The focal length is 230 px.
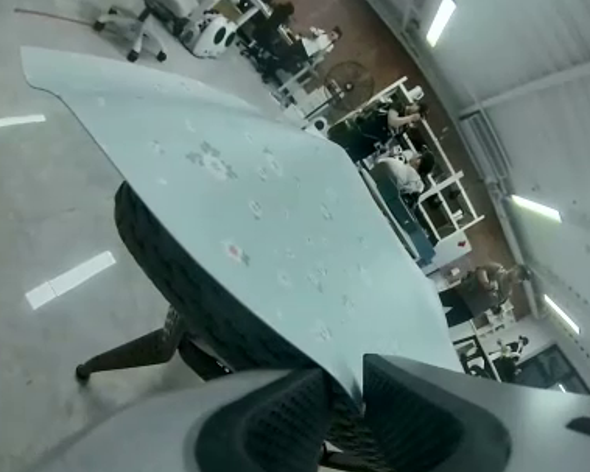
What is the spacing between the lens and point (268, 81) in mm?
3782

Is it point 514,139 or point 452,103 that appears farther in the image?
point 452,103

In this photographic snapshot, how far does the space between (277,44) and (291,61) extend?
511mm

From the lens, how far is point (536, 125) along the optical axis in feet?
6.108

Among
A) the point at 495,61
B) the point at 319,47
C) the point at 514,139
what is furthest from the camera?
the point at 319,47

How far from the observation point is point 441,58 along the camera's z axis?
10.343ft

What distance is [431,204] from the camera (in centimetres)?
385.8

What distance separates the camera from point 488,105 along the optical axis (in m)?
2.454

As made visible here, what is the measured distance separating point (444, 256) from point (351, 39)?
15.718ft

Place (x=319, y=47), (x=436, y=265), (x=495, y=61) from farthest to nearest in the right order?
(x=436, y=265), (x=319, y=47), (x=495, y=61)

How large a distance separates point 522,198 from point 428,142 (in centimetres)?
194.9

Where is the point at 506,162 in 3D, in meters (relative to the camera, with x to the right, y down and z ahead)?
(3.521, -1.306, 2.881)

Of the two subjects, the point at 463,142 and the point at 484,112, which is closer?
the point at 484,112

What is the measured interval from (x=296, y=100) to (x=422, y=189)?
140.27 inches

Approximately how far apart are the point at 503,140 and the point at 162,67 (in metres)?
4.675

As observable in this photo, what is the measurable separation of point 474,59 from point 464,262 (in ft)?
13.411

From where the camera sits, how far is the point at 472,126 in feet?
10.209

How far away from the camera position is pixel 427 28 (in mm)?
2841

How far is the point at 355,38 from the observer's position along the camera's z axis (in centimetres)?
373.3

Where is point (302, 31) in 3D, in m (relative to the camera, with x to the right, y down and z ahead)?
(-0.034, -4.095, 3.901)

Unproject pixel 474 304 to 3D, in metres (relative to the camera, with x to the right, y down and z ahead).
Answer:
(1.821, 0.726, 1.919)

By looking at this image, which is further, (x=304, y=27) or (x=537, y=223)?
(x=304, y=27)

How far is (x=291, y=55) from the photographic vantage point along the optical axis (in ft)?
11.221
